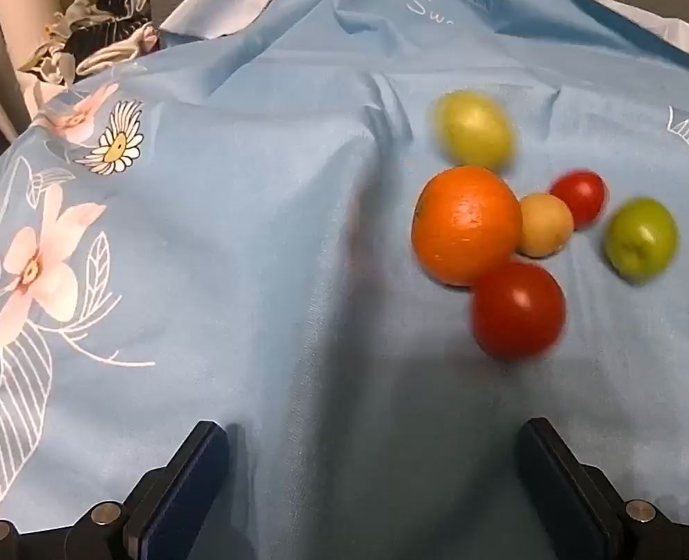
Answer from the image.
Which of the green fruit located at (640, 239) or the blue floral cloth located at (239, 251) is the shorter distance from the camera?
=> green fruit
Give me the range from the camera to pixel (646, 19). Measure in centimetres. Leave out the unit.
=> 35.5
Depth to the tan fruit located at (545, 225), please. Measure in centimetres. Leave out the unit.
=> 15.1
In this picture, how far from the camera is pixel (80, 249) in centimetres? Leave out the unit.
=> 16.9
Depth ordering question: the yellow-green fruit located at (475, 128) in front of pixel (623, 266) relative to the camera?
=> No.
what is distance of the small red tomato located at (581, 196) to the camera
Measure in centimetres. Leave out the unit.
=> 15.5
